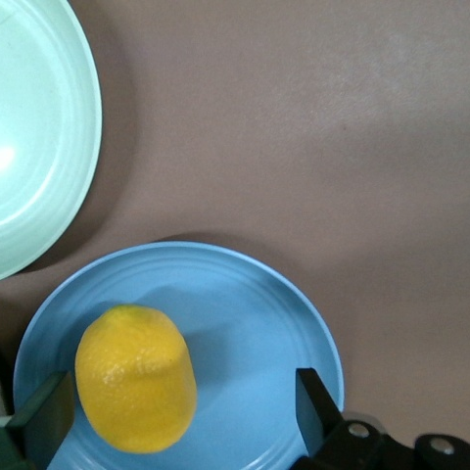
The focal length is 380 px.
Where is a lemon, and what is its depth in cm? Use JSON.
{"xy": [136, 387], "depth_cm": 18.1}
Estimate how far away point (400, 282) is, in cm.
23.6
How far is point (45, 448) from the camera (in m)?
0.123
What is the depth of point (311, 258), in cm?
23.2
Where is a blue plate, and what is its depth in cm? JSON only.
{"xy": [250, 327], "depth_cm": 23.2}
